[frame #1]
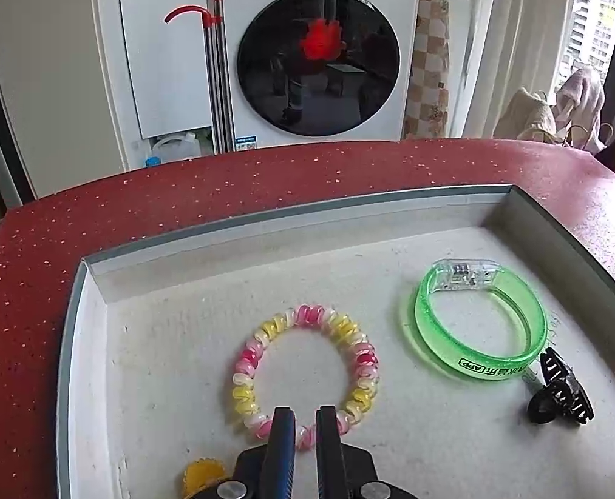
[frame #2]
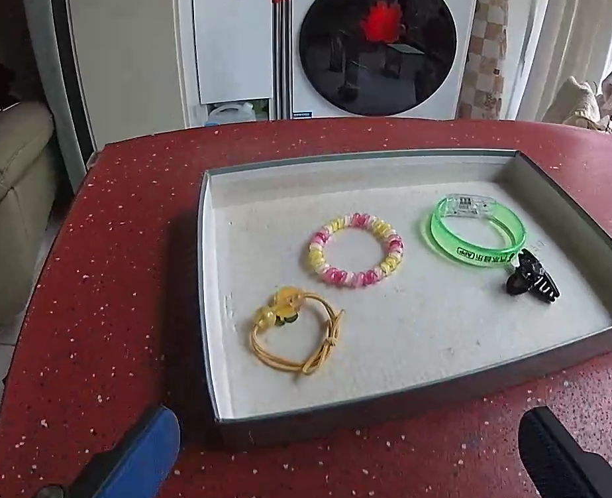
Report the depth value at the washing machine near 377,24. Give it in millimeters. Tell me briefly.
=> 1099 millimetres or so.
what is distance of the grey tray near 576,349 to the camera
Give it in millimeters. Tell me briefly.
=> Maybe 190 millimetres.
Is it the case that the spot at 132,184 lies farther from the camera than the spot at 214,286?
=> Yep.
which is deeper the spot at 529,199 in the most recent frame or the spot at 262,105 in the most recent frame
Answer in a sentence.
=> That's the spot at 262,105 in the most recent frame.
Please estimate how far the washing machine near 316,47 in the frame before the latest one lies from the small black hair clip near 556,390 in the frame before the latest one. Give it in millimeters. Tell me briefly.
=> Looks like 1105 millimetres.
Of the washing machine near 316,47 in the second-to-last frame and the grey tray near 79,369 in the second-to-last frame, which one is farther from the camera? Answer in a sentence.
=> The washing machine sits farther back.
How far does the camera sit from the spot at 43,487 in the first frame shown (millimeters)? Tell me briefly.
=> Roughly 114 millimetres from the viewpoint.
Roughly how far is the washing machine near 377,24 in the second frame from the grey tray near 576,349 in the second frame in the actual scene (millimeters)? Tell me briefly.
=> Around 1175 millimetres.
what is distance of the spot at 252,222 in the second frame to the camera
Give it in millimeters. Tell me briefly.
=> 316 millimetres from the camera.
